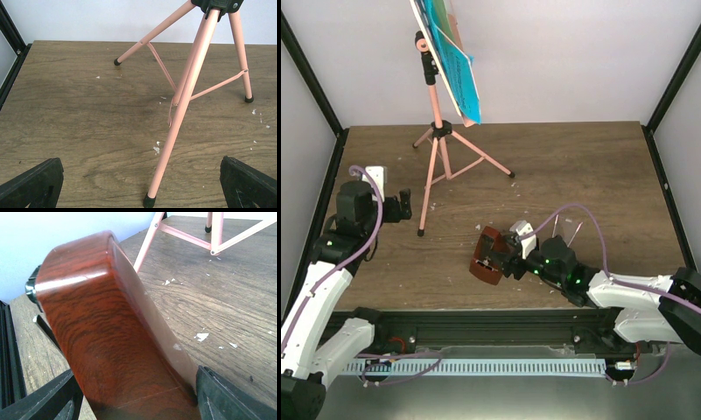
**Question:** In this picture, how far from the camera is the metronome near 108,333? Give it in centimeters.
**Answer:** 6

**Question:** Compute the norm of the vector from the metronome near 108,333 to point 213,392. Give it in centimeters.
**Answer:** 5

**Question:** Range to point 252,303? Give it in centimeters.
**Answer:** 28

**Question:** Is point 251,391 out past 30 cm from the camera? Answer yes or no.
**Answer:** no

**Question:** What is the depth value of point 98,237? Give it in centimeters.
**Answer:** 7

